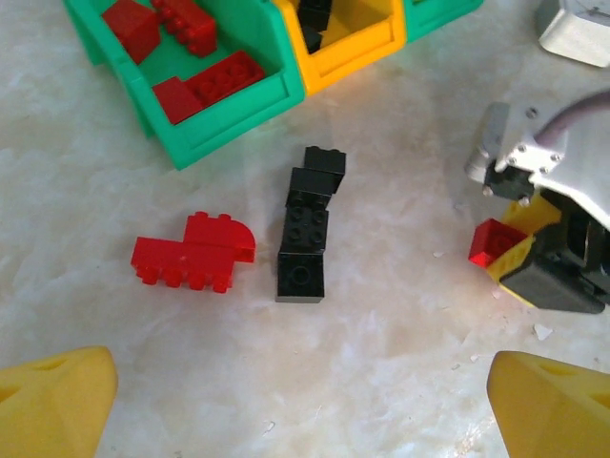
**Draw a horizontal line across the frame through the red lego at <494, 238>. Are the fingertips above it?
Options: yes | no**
no

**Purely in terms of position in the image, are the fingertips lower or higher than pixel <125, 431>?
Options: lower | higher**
higher

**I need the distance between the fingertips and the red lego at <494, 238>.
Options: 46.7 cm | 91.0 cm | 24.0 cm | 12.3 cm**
24.0 cm

